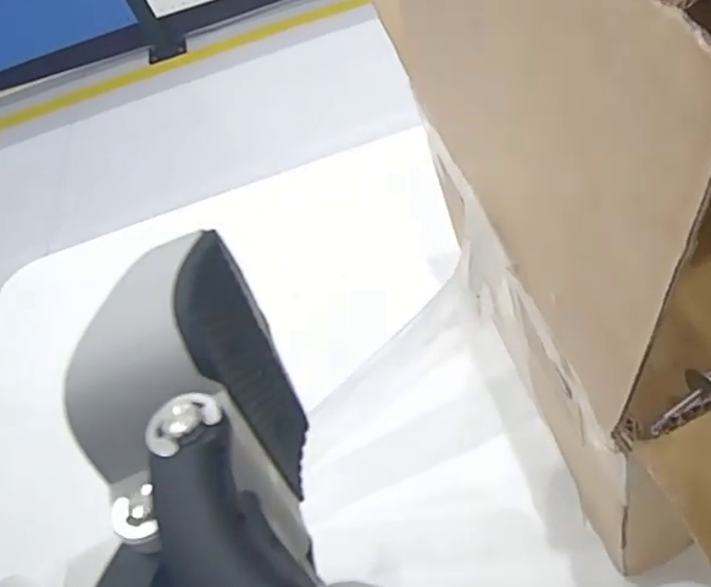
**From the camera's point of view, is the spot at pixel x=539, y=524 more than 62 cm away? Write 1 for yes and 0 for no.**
0

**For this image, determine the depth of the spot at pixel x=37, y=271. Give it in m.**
0.593 m

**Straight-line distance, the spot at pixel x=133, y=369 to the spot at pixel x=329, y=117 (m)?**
1.753 m

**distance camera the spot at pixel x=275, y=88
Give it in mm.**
1969 mm

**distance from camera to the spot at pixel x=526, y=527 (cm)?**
30.7 cm

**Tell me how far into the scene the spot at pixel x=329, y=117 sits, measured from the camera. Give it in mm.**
1761 mm

